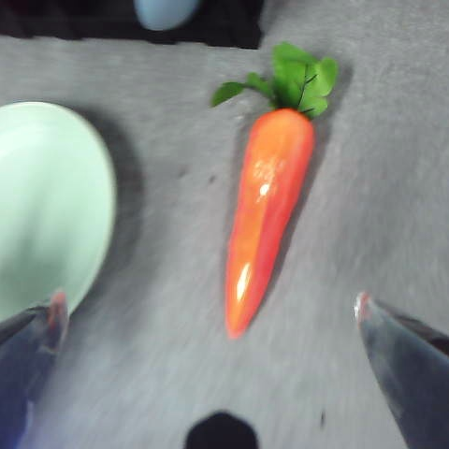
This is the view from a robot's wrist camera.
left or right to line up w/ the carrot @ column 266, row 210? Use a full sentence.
In the photo, the carrot @ column 266, row 210 is found to the right of the gripper.

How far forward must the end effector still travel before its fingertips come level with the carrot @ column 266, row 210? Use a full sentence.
To be level with the carrot @ column 266, row 210, the gripper must still advance 12.0cm.

